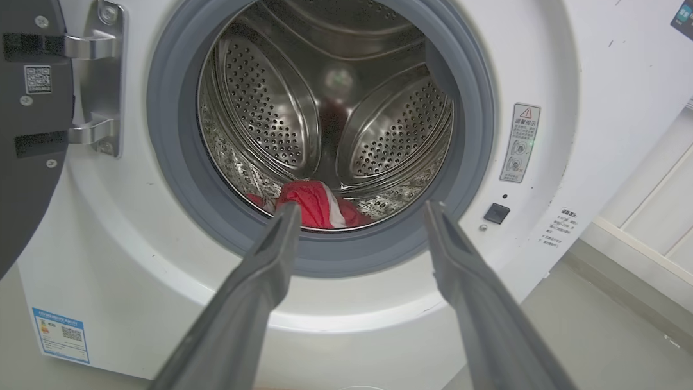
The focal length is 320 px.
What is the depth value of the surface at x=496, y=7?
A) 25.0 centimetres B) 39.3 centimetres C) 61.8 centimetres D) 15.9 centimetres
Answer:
A
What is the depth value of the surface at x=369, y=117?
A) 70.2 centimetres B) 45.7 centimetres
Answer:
A
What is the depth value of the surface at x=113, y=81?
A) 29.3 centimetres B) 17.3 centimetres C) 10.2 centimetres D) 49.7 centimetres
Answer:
A
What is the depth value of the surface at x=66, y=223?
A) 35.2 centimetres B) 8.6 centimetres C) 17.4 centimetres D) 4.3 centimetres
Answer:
A
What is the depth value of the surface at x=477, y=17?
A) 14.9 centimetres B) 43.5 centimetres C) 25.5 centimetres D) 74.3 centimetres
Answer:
C
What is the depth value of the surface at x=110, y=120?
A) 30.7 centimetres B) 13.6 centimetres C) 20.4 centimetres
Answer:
A
